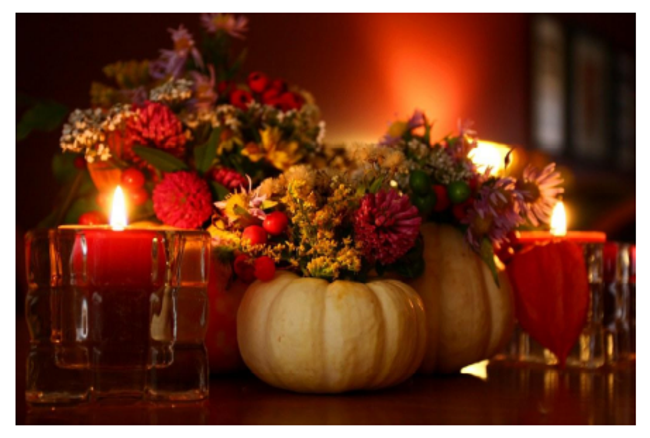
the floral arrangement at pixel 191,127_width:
142 mm.
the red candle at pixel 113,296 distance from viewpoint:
595 mm.
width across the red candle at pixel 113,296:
50 mm.
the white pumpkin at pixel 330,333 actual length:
87 mm.
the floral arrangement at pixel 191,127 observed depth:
758 mm.
